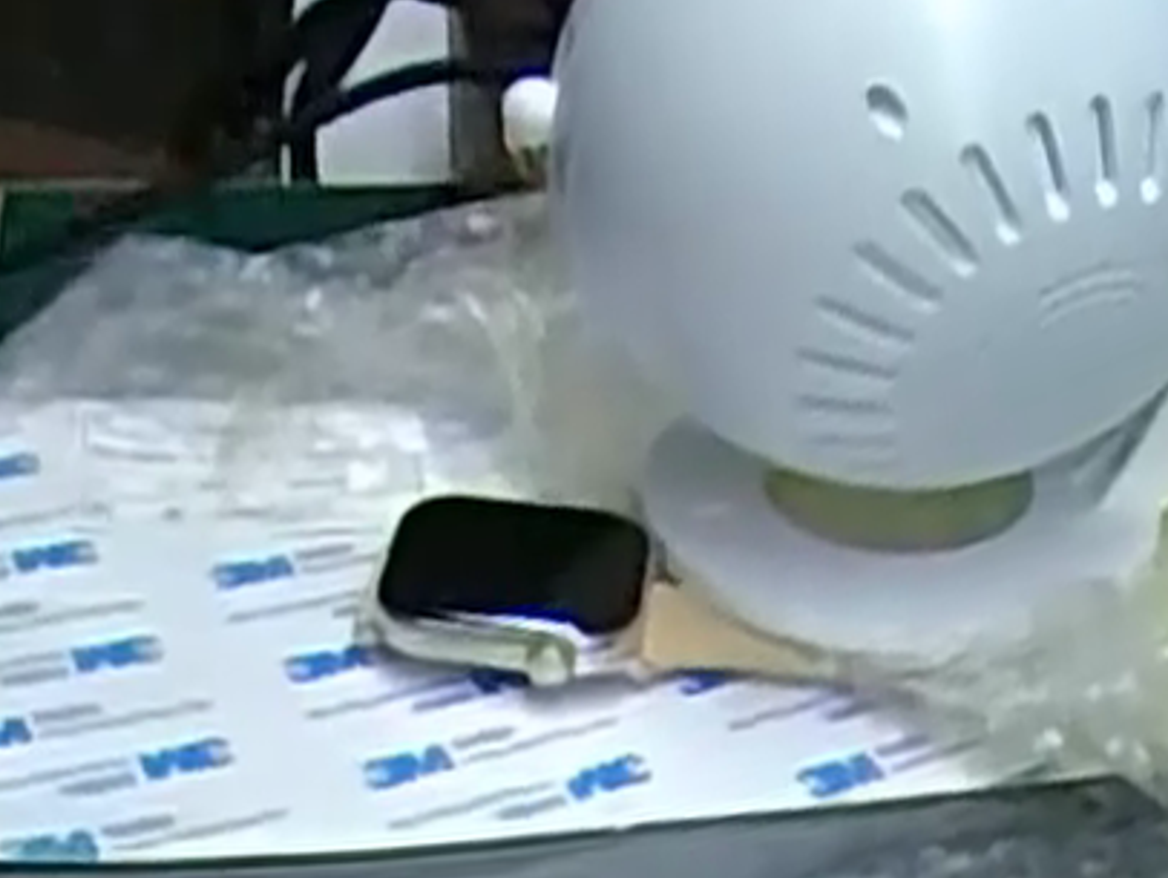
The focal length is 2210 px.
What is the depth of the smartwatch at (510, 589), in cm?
34.4
